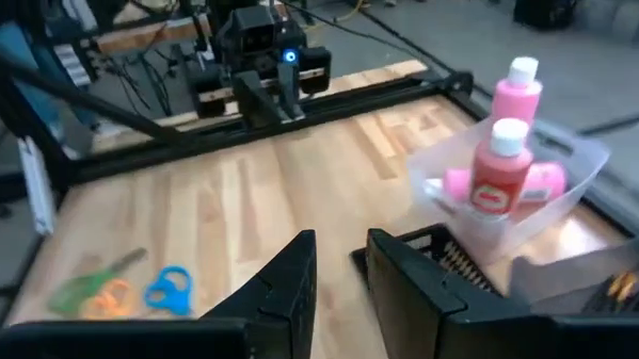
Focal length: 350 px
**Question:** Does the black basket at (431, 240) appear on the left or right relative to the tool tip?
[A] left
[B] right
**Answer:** [B] right

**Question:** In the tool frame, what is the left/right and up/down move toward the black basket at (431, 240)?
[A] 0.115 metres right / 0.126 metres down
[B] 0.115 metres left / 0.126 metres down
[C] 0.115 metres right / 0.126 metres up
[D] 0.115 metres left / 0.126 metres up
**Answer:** [A] 0.115 metres right / 0.126 metres down

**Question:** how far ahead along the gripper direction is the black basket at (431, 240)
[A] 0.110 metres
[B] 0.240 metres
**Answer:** [B] 0.240 metres

